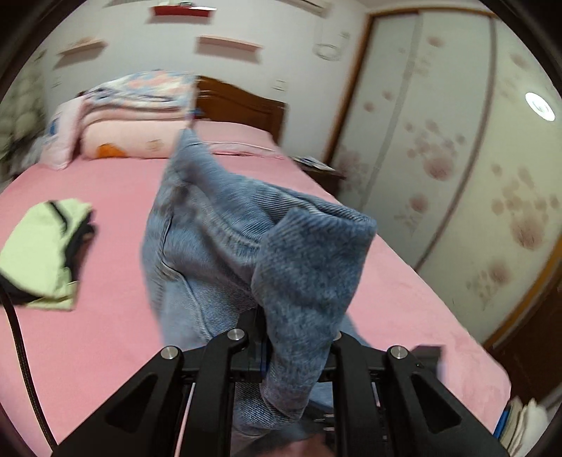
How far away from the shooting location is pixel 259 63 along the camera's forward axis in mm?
1277

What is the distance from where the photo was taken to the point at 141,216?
1.641 feet

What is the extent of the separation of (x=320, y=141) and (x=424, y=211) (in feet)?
3.858

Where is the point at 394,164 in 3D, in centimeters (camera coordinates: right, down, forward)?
(83.4, -53.3, 133.3)

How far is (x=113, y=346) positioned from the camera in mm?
210

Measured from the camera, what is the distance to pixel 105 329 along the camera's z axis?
0.735ft

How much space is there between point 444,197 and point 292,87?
142.4cm

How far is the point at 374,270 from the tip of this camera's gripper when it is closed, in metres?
0.508

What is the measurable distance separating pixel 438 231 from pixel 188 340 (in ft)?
4.571

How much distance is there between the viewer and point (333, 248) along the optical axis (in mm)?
66

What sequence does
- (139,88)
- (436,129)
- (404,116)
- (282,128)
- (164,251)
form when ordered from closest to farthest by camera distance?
(164,251) < (139,88) < (436,129) < (404,116) < (282,128)

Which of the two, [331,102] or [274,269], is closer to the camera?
[274,269]

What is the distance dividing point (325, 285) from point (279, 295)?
1.5 cm

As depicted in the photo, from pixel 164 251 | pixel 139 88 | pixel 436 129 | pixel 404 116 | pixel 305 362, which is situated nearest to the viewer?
pixel 305 362

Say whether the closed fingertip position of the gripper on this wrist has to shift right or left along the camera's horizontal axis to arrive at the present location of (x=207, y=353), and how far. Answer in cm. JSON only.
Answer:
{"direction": "left", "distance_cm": 2.5}

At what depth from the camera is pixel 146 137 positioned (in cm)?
83.2

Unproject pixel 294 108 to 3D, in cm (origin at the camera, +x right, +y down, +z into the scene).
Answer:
(13.5, -111.1, 160.6)

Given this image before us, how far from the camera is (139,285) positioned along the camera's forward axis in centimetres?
31.6

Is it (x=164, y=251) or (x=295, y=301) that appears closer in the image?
(x=295, y=301)

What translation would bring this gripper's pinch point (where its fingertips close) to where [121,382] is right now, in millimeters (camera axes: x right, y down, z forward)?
(-199, 146, 40)

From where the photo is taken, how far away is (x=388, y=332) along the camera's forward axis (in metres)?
0.366

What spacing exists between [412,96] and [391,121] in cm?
27.9

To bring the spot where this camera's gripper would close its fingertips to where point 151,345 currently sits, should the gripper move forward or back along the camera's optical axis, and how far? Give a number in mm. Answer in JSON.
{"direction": "forward", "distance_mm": 108}

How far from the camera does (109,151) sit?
76.9cm

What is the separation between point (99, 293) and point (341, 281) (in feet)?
1.292

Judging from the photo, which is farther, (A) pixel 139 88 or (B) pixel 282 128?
(B) pixel 282 128

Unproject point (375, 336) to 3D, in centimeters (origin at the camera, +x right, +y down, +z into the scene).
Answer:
(18.3, 18.6, 35.4)
